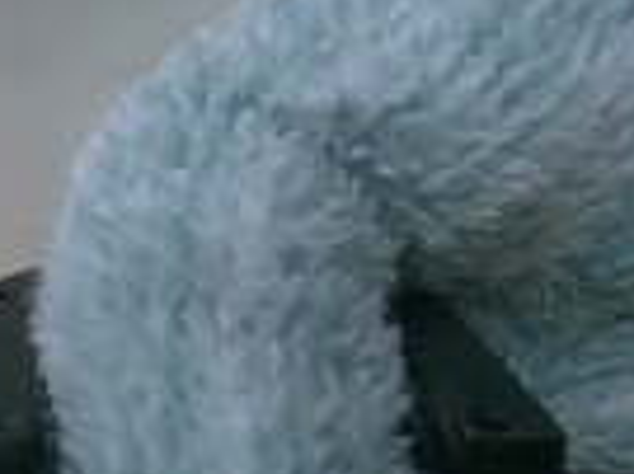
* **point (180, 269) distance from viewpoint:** 7.3 centimeters
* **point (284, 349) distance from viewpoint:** 7.1 centimeters
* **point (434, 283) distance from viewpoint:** 9.0 centimeters
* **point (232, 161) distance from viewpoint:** 7.6 centimeters
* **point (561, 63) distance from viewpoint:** 8.2 centimeters
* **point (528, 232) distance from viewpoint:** 8.6 centimeters
